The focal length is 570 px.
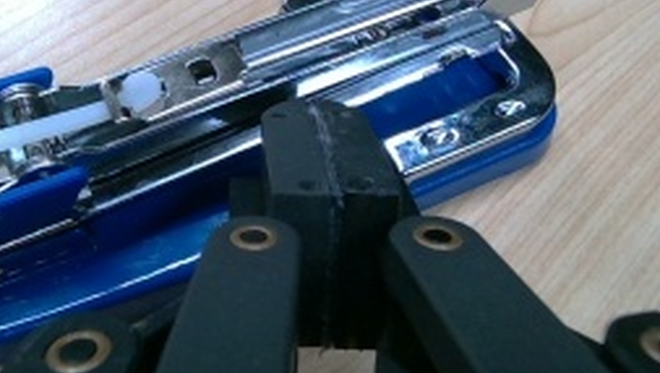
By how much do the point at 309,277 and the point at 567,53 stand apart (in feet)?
0.374

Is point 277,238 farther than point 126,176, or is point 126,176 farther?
point 126,176

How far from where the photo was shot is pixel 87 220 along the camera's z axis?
0.098m

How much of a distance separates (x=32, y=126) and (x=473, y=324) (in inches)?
2.90

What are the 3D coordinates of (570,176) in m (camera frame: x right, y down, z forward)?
(0.054, -0.003, 0.138)

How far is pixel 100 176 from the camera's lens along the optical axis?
96 mm

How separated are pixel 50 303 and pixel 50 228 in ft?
0.044

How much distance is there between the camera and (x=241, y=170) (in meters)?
0.103

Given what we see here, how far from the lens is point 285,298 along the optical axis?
0.201ft

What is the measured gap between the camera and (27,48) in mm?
136

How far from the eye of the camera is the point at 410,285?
0.068 metres

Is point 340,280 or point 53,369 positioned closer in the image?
point 53,369

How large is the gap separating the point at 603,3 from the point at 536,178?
6.8 cm

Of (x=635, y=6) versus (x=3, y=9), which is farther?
(x=635, y=6)

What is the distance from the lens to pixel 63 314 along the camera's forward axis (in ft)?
0.315

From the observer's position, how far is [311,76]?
109mm

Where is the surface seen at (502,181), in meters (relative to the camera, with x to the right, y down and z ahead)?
(0.038, -0.001, 0.135)

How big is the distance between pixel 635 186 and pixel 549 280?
3.5cm

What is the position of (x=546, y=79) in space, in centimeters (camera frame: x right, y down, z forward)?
(4.7, -2.4, 12.9)

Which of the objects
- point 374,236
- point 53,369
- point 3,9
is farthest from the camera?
point 3,9

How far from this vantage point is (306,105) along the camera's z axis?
0.100 m

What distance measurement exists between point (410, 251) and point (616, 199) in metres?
0.085

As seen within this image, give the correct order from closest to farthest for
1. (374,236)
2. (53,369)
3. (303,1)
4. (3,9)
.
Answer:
(53,369) → (374,236) → (303,1) → (3,9)
